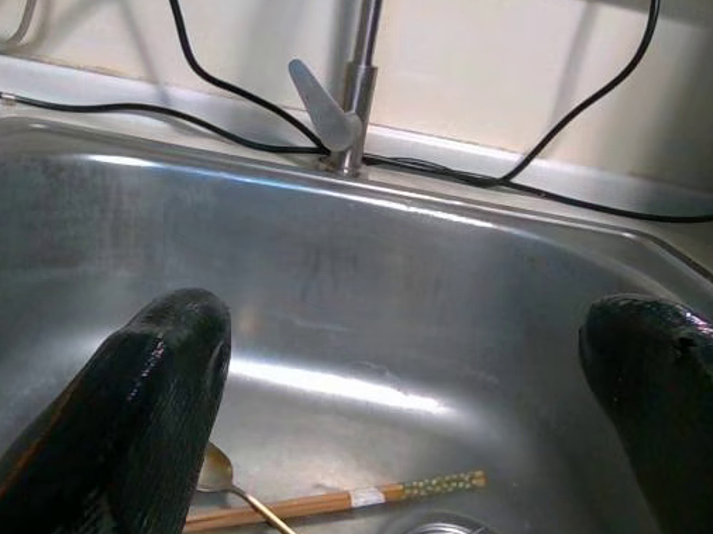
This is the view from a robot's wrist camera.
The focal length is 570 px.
Say the depth of the spot at (x=23, y=336). In cm, please. -> 42.3 cm.
the depth at the spot at (x=533, y=130)? In cm, please. -> 54.4 cm.
Distance of the spot at (x=451, y=6) from the lens? In cm, please. -> 50.0 cm.
What's the range from the camera to the spot at (x=168, y=259)? In cm, please. -> 46.7 cm.
How far does the camera sit from the spot at (x=475, y=326)? In cm, please. -> 48.0 cm.
Report the depth value at the spot at (x=526, y=495). In cm, please. -> 43.6 cm.
Less than 26 cm between the lens and the spot at (x=114, y=166)? Answer yes or no. -> No.
how far the spot at (x=533, y=130) from the spot at (x=168, y=259)
In cm, please. -> 35.3 cm.
